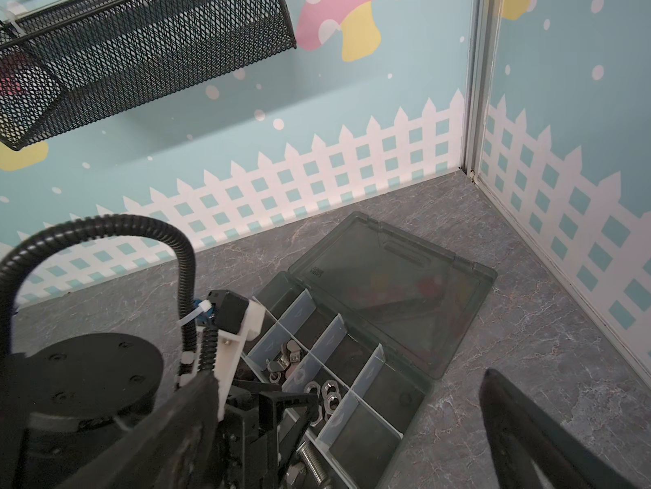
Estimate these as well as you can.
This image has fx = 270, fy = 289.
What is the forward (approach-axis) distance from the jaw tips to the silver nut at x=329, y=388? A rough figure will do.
The forward offset of the silver nut at x=329, y=388 from the gripper's fingertips along the gripper's pointing direction is 19 centimetres.
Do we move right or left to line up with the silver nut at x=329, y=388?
To center on the silver nut at x=329, y=388, the arm must translate left.
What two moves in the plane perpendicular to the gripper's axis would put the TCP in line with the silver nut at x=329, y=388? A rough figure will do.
In the gripper's frame, pointing the fingers straight at the silver nut at x=329, y=388 calls for a shift of 2 centimetres left and 26 centimetres down.
